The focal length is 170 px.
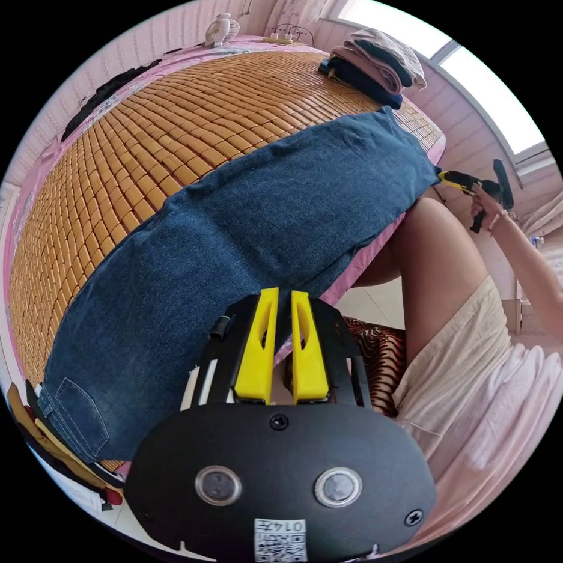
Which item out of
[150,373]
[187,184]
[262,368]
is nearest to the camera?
[262,368]

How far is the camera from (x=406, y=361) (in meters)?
0.23

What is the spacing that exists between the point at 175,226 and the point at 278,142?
0.656 ft

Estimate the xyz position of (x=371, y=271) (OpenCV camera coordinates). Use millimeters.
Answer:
(257, -30, 445)

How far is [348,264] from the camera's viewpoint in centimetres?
20.6

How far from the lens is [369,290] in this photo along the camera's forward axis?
34.28 inches

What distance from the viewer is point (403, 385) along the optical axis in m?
0.20

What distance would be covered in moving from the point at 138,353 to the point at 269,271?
0.18m

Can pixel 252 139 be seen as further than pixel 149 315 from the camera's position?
Yes

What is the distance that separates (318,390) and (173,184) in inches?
11.00

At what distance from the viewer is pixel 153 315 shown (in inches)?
5.78

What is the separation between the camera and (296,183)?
0.20 meters

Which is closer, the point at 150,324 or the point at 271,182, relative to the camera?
the point at 150,324

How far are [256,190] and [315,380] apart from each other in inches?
8.25

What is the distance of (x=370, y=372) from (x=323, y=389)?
264 millimetres

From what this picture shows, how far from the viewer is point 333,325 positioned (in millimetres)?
90

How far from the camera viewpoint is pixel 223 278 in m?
0.17

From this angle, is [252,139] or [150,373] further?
[252,139]

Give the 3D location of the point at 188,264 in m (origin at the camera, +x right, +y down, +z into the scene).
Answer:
(-0.098, -0.019, 0.164)

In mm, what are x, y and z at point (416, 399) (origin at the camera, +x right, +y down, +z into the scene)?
(204, 175, 164)

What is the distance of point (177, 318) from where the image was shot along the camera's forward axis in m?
0.15

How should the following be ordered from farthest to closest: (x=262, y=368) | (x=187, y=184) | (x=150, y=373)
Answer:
(x=187, y=184)
(x=150, y=373)
(x=262, y=368)

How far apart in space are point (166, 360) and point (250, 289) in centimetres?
12.3
